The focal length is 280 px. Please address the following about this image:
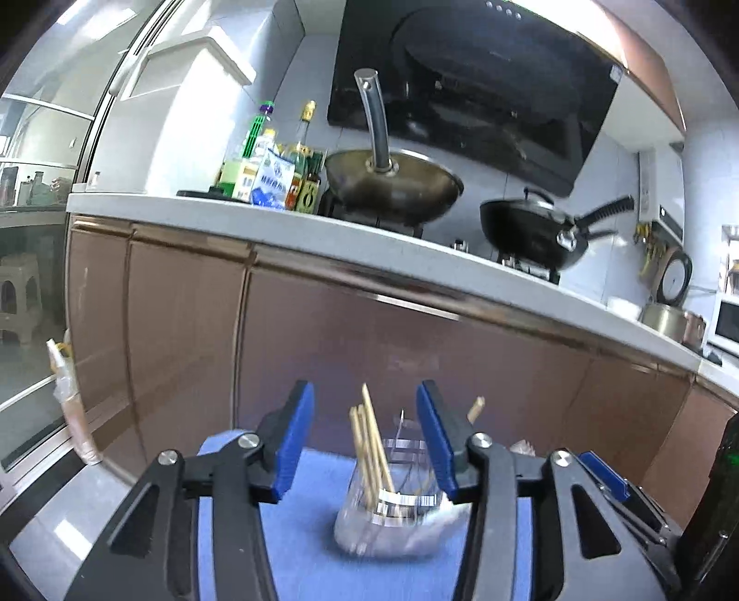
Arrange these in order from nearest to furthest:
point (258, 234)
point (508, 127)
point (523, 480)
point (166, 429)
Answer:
point (523, 480) < point (258, 234) < point (166, 429) < point (508, 127)

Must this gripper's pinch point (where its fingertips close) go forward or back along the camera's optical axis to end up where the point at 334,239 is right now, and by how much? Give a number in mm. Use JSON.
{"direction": "forward", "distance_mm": 205}

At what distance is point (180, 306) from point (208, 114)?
0.392m

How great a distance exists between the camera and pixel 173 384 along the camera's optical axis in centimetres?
40.0

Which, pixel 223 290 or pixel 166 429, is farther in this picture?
pixel 166 429

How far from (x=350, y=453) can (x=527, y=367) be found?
30.3 cm

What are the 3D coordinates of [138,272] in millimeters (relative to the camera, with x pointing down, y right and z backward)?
(-65, -383, -361)

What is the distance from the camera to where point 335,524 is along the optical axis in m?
0.258

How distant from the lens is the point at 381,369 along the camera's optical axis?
377mm

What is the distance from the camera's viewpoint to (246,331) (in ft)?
1.224

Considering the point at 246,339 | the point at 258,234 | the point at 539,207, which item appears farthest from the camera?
the point at 539,207

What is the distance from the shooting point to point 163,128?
1.022 ft

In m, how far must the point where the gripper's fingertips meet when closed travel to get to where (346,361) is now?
0.249

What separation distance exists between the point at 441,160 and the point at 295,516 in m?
0.992

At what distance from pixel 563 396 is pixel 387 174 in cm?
50.4

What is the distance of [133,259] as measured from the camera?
357 millimetres

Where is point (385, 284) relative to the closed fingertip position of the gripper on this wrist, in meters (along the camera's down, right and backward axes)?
(-0.068, 0.025, -0.221)

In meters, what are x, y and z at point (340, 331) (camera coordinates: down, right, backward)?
(0.027, -0.033, -0.367)

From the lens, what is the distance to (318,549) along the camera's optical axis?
0.760 ft

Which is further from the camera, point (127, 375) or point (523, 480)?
point (127, 375)

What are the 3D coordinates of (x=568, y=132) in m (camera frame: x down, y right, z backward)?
(-0.567, 0.643, -0.591)

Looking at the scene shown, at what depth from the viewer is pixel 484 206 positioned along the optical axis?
636mm

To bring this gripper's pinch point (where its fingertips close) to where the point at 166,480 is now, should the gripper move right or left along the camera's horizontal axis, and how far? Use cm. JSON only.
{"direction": "left", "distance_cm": 5.4}

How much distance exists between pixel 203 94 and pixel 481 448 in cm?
64.5

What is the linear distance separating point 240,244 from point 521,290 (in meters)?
0.381

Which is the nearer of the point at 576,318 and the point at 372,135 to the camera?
the point at 576,318

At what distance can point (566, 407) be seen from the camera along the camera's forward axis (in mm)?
387
